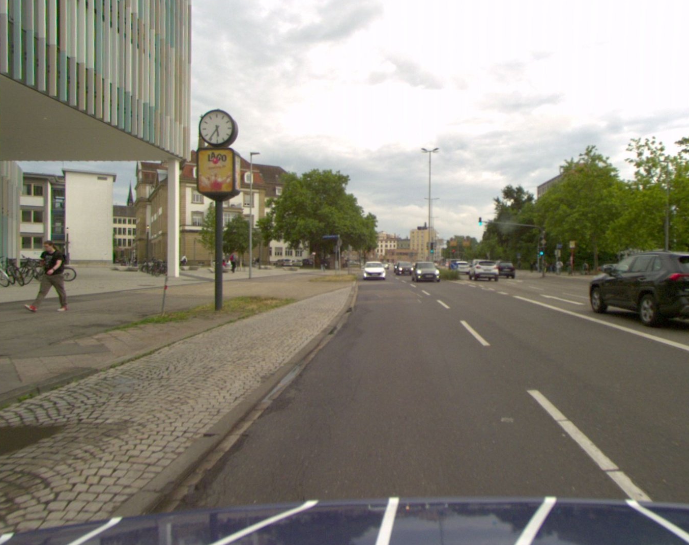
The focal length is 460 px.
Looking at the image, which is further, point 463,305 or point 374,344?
point 463,305

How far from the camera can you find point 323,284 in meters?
28.2

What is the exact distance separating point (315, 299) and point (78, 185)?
5863cm

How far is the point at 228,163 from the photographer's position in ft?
40.8

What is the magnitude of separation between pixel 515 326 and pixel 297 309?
7.18 meters

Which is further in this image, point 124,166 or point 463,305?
point 124,166

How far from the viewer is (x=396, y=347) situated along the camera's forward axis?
28.5ft

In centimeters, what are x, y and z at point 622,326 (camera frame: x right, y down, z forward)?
(694, 135, 1082)

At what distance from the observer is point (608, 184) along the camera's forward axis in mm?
43970

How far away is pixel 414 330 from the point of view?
10902mm

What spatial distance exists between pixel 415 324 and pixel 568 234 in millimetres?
38334

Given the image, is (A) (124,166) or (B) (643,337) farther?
(A) (124,166)

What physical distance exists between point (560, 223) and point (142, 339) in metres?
44.7

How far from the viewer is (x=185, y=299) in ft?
57.5

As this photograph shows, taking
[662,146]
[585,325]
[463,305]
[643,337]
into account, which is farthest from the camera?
[662,146]

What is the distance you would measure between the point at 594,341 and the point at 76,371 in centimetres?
880

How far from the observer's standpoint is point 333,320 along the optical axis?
43.1 ft

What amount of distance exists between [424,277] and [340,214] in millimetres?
40871

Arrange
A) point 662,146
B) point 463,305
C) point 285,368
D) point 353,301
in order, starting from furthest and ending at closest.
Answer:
point 662,146, point 353,301, point 463,305, point 285,368

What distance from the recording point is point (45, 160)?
1359 inches

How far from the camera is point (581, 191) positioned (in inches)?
1755

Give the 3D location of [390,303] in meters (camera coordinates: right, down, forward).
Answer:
(1.80, 1.16, 17.11)

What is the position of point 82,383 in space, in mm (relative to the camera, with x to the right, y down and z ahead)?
(-3327, 1433, 6440)
